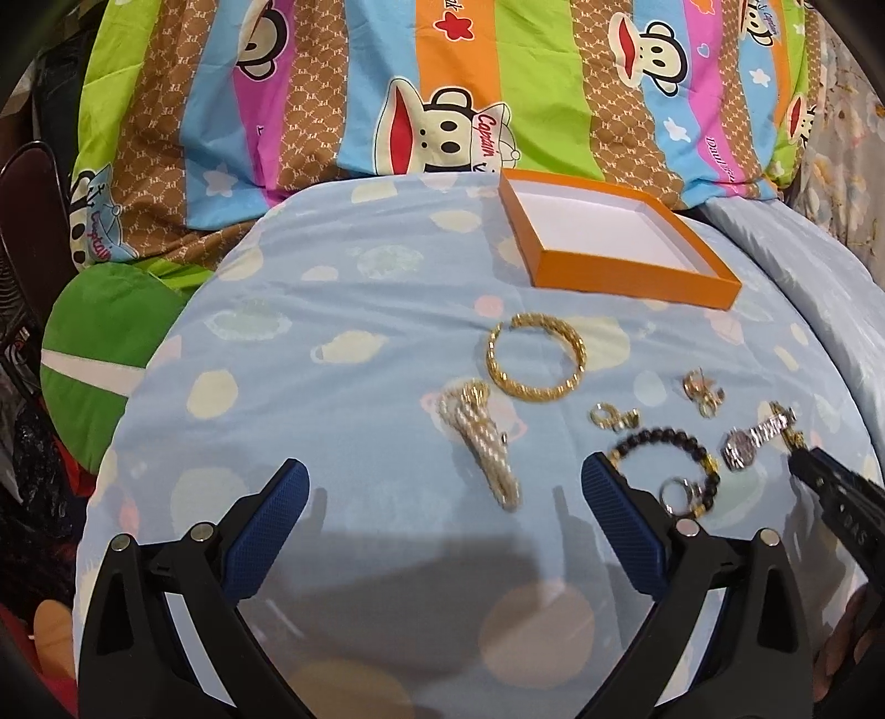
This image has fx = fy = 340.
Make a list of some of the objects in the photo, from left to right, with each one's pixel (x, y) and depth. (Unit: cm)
- gold bangle: [552, 325], 20.1 cm
- orange box: [571, 233], 30.1 cm
- gold earring: [605, 416], 16.4 cm
- silver ring: [692, 490], 12.9 cm
- gold earring: [698, 387], 17.3 cm
- black bead bracelet: [701, 500], 12.3 cm

